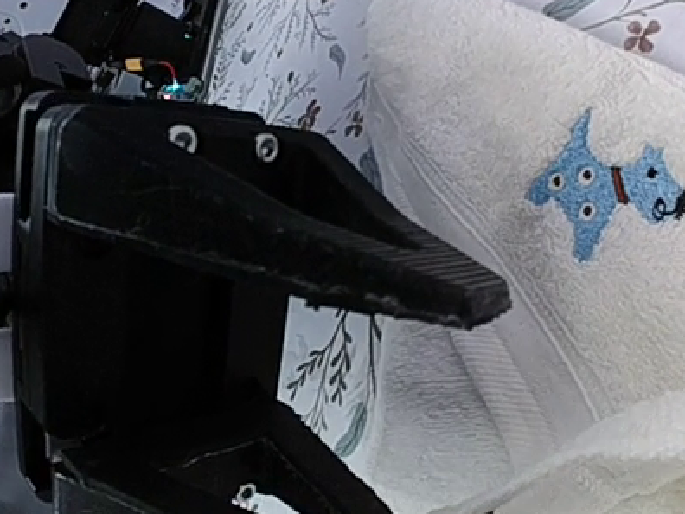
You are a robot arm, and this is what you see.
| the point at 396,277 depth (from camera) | 3.1 in |
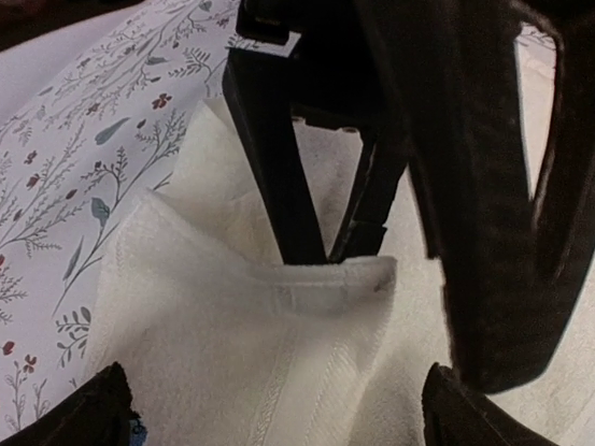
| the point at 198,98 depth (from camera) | 9.1 in |
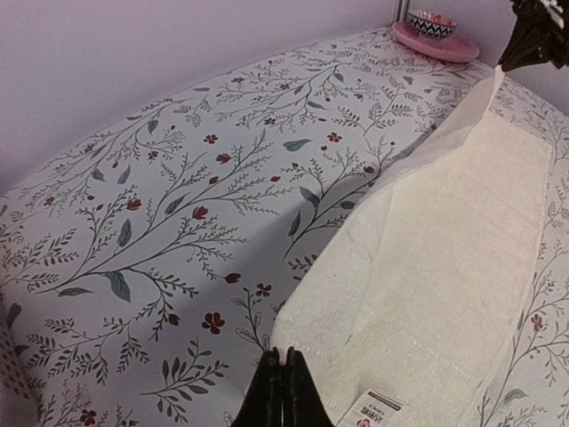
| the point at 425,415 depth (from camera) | 6.2 in |
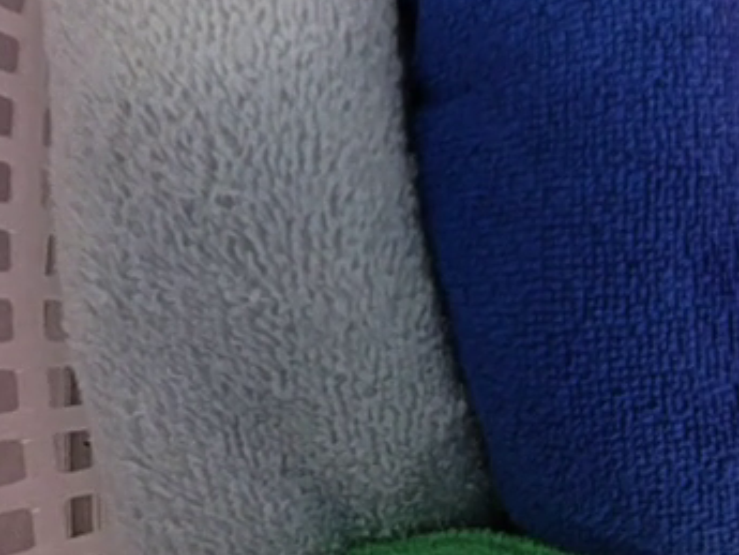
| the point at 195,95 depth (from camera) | 3.3 in |
